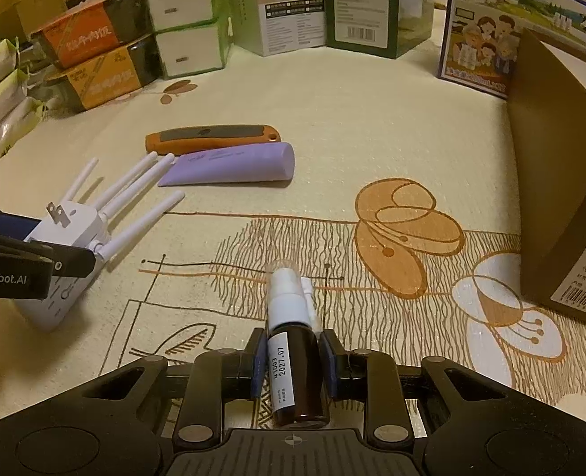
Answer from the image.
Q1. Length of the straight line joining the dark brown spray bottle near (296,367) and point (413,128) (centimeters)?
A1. approximately 27.7 cm

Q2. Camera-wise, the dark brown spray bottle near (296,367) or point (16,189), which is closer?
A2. the dark brown spray bottle near (296,367)

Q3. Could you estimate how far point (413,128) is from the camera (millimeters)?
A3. approximately 307 mm

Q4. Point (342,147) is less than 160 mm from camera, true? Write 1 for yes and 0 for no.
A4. 0

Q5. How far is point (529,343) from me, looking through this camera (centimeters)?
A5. approximately 14.8 cm

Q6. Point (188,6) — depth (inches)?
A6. approximately 14.9 in

